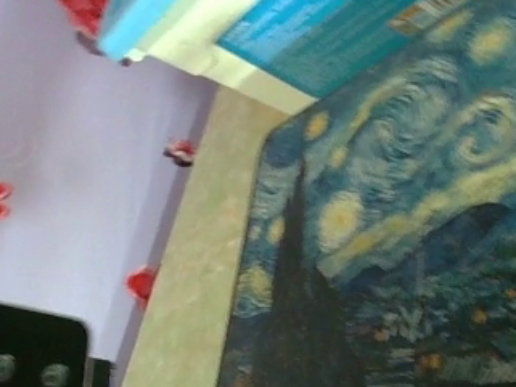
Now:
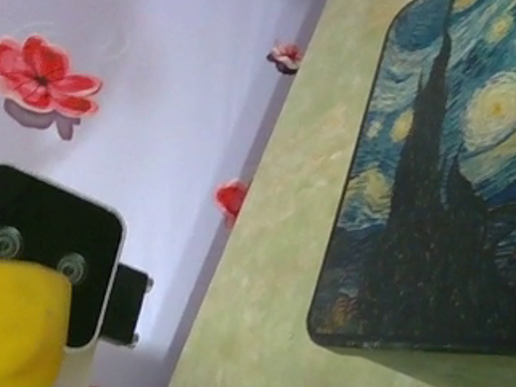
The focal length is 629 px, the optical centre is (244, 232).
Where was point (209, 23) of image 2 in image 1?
[109, 126]
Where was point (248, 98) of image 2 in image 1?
[150, 191]
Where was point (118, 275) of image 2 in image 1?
moved
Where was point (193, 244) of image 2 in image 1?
[109, 331]
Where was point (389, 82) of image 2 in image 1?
[264, 194]
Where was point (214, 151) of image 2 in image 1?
[122, 242]
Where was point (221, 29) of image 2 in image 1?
[120, 131]
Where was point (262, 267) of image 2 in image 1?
[175, 348]
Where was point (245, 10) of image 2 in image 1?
[141, 113]
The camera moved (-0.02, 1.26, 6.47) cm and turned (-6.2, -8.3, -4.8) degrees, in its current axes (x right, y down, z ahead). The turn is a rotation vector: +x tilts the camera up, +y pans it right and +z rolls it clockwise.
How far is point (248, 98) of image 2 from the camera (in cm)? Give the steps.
Same point in image 1: (150, 191)
Lens distortion: small
With the camera's turn undone = (150, 191) rotated by (6.2, 8.3, 4.8) degrees = (248, 119)
Disparity in y = 119 - 98 = 21 px
Pixels from centre = 119 - 232 = -113 px
Depth = (focal length * move down - pixels from centre * move ahead) / disparity = (629 * 1.26 - (-113) * 6.47) / 21 = (792.54 - (-731.11)) / 21 = 1523.65 / 21 = 72.6 cm
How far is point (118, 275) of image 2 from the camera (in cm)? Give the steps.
Same point in image 1: it moved, so can't triangulate
Depth by eye: about 17.8 cm
